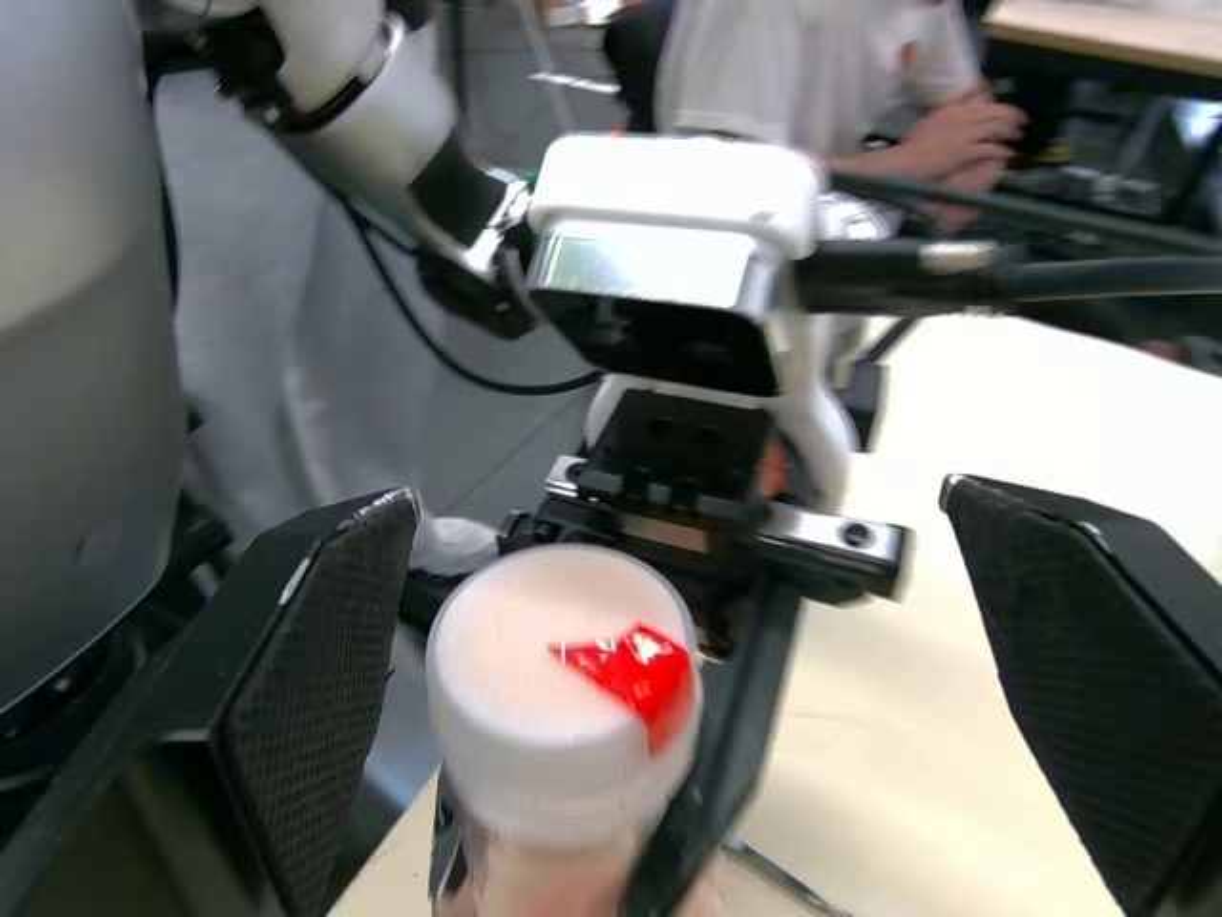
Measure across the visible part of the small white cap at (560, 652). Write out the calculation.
Physical size ~ 4.2 cm
Edge pixels: (549, 546), (580, 845)
Size in pixels = sqrt((580 - 549)**2 + (845 - 546)**2) = 301 px
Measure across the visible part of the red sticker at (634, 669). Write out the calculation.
Physical size ~ 1.1 cm
Edge pixels: (611, 694), (666, 638)
Size in pixels = sqrt((666 - 611)**2 + (694 - 638)**2) = 78 px
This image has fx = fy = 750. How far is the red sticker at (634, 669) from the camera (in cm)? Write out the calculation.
Depth = focal length * physical size / size in pixels = 750 * 1.1 / 78 = 10.6 cm
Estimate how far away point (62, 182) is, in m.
0.23
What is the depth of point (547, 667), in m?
0.10
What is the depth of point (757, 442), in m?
0.15
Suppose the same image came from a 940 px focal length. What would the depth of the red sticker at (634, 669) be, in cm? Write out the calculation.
Depth = focal length * physical size / size in pixels = 940 * 1.1 / 78 = 13.3 cm
